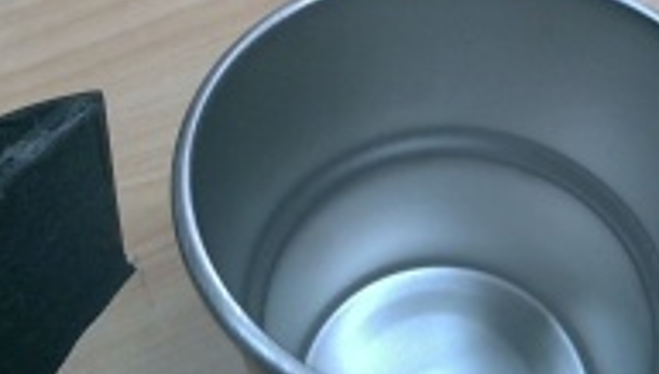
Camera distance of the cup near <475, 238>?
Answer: 0.163 metres
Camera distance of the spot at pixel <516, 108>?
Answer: 0.136 metres
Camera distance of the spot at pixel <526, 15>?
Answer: 0.122 metres
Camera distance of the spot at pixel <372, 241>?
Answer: 0.163 metres
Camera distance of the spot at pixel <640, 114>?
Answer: 0.119 metres
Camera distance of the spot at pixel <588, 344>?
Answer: 0.153 metres
